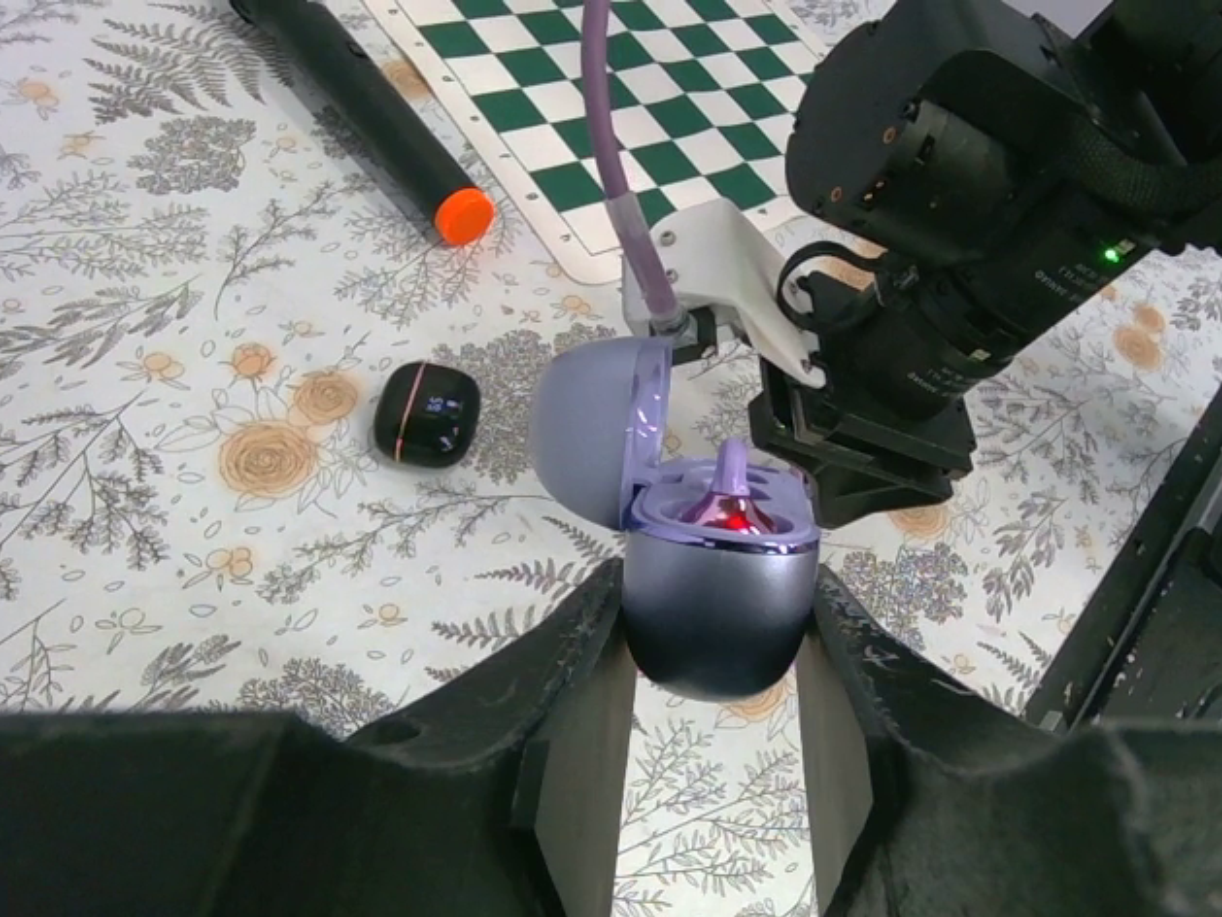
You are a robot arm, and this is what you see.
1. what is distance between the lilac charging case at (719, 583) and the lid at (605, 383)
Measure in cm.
3.0 centimetres
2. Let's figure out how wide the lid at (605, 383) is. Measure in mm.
18 millimetres
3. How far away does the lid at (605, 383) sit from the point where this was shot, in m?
0.110 metres
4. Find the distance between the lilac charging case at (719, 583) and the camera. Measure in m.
0.108 metres
